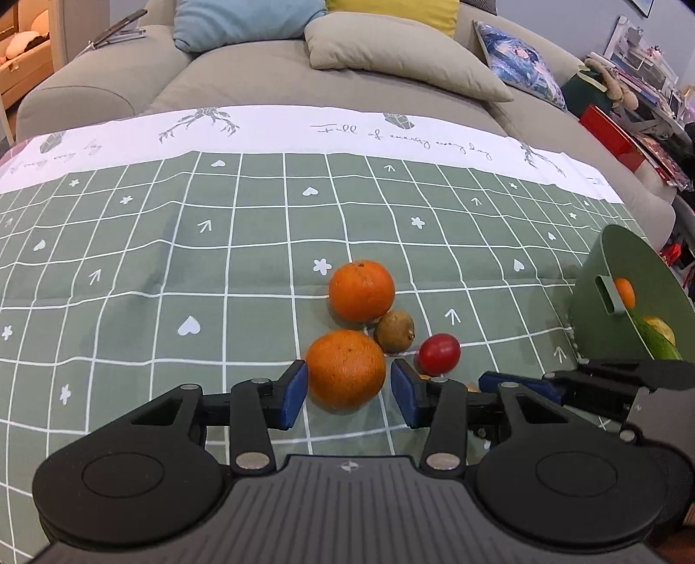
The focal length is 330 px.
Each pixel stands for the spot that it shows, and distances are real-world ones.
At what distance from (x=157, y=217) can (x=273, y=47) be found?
0.639 meters

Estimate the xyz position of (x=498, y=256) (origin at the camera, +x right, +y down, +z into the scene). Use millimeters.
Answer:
(145, -33, 293)

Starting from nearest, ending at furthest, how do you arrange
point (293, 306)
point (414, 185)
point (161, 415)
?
point (161, 415), point (293, 306), point (414, 185)

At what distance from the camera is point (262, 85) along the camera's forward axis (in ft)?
1.522

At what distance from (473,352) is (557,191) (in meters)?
0.380

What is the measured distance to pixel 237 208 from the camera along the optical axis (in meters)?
0.271

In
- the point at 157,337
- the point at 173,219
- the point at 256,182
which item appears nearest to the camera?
the point at 157,337

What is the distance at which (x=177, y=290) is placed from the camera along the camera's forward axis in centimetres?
20.8

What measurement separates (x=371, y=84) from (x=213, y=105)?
292 millimetres

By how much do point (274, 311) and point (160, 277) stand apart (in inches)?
3.63

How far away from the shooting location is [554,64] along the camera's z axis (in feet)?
3.027

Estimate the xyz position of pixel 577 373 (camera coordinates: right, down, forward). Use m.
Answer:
(0.130, 0.048, 0.146)

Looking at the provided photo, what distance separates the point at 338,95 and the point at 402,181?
25.7cm

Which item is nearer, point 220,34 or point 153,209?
point 153,209

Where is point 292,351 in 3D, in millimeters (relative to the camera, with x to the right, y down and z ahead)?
(-37, 39, 203)

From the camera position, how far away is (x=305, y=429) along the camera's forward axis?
175 mm

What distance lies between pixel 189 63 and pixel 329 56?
1.315 feet

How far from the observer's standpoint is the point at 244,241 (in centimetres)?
24.9

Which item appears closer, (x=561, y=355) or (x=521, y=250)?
(x=561, y=355)

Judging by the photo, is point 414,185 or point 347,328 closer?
point 347,328

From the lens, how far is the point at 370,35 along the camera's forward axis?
0.520m

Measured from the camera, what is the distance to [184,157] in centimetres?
30.9

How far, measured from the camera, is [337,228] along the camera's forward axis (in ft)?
0.900
